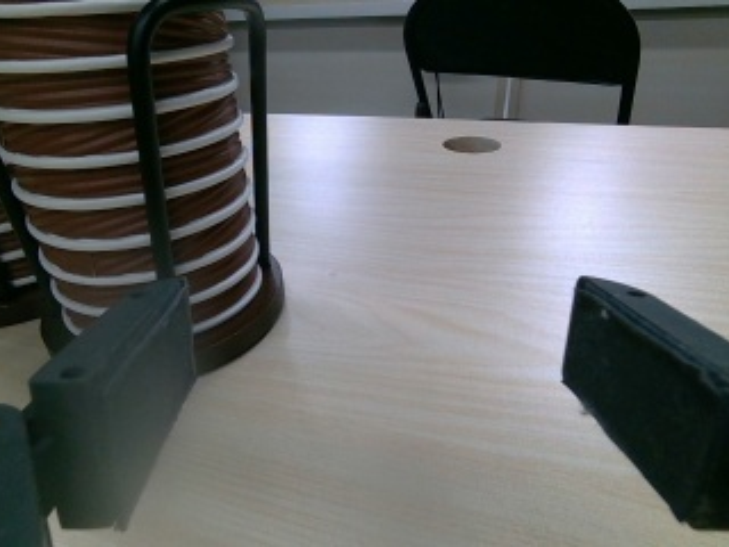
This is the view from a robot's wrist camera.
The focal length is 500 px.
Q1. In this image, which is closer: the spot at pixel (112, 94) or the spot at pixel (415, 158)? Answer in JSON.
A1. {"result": "spot at pixel (112, 94)"}

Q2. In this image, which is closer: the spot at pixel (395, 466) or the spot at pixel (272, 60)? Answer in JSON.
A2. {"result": "spot at pixel (395, 466)"}

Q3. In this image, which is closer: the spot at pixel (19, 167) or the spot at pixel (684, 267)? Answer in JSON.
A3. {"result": "spot at pixel (19, 167)"}

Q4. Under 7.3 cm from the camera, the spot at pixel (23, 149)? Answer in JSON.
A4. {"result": false}

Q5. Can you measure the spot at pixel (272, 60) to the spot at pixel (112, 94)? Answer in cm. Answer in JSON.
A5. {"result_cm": 169.7}

